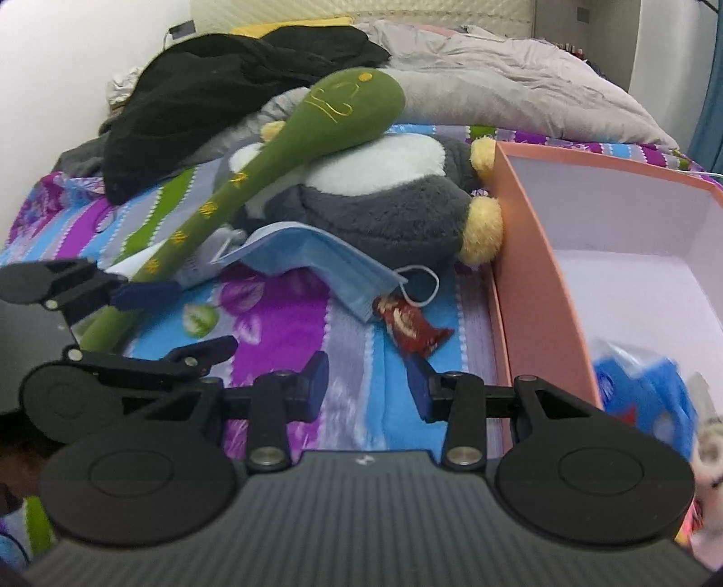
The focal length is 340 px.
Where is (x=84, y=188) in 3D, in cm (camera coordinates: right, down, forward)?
(-59.1, -19.1, 49.6)

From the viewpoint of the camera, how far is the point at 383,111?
10.90 inches

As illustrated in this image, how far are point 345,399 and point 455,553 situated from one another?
0.20 meters

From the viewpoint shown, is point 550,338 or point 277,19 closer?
point 550,338

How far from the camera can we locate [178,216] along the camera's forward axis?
0.40 metres

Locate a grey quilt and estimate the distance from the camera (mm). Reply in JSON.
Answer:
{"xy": [497, 81], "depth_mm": 481}

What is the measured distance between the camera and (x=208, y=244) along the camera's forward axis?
291 millimetres

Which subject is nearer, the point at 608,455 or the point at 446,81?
the point at 608,455

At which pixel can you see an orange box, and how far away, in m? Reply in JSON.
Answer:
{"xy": [533, 270], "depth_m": 0.179}

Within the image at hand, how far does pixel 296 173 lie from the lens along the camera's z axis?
11.62 inches

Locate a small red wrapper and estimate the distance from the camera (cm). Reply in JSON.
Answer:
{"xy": [411, 325], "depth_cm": 25.6}

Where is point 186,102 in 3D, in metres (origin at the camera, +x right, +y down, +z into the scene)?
(-0.284, -0.279, 0.418)

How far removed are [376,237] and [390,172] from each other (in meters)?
0.06

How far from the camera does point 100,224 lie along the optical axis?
0.44m

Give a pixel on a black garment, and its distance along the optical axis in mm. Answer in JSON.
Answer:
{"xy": [217, 90], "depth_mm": 430}

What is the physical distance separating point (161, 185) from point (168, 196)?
48mm

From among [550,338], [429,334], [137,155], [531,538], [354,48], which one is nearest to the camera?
[531,538]

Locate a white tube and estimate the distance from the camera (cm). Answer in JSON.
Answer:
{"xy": [198, 267], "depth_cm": 29.8}

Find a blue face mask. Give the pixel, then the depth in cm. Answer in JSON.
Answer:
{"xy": [316, 257], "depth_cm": 27.5}

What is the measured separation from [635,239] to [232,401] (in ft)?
1.36

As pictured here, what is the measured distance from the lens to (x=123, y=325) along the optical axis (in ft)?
0.85

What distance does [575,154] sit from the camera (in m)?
0.25

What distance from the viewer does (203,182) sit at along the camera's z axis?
0.46 m
